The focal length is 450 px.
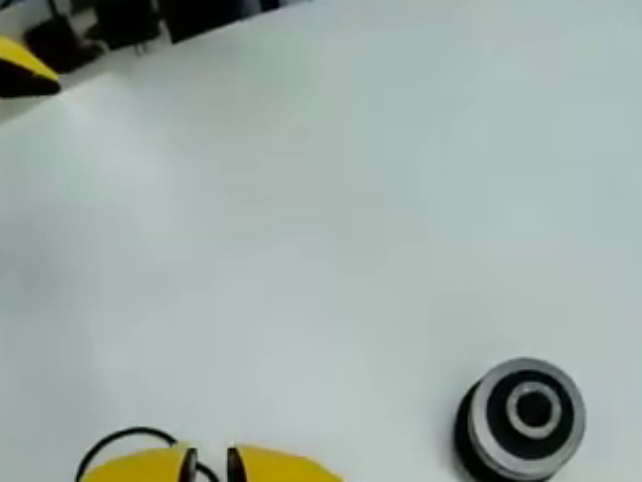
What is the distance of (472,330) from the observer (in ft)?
0.565

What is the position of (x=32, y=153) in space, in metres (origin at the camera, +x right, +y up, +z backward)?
(-0.244, 0.076, -0.323)

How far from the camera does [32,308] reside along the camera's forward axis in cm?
19.1

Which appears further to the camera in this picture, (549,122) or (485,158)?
(549,122)

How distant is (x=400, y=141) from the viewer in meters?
0.277

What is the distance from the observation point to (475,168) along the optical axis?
25.2cm

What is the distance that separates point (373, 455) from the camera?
0.138 meters

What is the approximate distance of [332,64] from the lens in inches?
15.15

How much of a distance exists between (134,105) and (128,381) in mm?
288

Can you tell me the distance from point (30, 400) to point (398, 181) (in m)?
0.214

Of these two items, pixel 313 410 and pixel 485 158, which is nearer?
pixel 313 410

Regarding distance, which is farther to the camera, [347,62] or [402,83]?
[347,62]

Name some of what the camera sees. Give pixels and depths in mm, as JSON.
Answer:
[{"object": "wheel", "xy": [519, 419], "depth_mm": 123}]

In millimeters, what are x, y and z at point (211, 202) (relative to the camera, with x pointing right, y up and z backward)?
(-61, 21, -246)

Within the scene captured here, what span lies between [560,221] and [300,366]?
0.153 meters

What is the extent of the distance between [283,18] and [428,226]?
1.409 ft

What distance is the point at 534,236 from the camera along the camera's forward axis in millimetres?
207

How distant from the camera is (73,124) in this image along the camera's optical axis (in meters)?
0.358
